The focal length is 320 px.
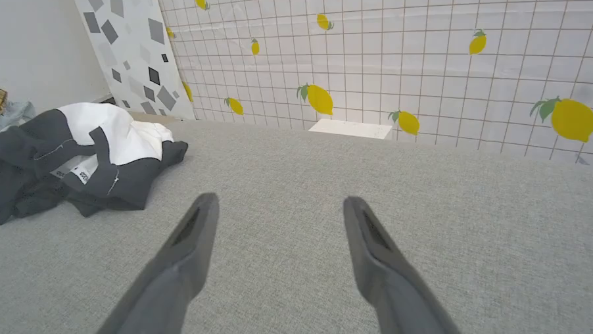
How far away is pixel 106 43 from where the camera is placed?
136.1 centimetres

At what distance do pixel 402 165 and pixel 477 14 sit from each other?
1.811 ft

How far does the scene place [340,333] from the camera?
7.42 inches

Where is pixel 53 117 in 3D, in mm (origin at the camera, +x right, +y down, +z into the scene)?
(-273, -56, 342)

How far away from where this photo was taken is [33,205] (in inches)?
13.57

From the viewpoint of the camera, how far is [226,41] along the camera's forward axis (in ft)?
3.45

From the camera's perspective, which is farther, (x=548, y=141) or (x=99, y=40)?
(x=99, y=40)

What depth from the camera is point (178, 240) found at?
0.09 m

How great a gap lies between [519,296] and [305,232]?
142 mm

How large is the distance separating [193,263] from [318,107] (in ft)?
3.15

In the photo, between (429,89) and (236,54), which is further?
(236,54)

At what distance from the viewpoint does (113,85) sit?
151.4cm

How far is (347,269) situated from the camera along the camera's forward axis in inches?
8.93

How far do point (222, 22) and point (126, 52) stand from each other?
57.1 cm

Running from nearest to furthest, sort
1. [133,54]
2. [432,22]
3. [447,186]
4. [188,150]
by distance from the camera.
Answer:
[447,186]
[188,150]
[432,22]
[133,54]

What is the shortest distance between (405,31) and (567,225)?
2.153ft

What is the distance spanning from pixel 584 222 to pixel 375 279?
24.7 cm

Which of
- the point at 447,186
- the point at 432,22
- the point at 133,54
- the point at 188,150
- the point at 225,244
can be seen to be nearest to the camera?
the point at 225,244

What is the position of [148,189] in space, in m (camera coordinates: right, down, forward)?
(-0.156, 0.024, 0.333)

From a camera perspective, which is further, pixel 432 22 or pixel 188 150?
pixel 432 22

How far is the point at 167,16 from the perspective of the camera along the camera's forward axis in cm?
111.4

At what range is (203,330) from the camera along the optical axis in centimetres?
19.9

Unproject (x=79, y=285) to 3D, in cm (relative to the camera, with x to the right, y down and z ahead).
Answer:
(-17.5, 9.6, 24.4)
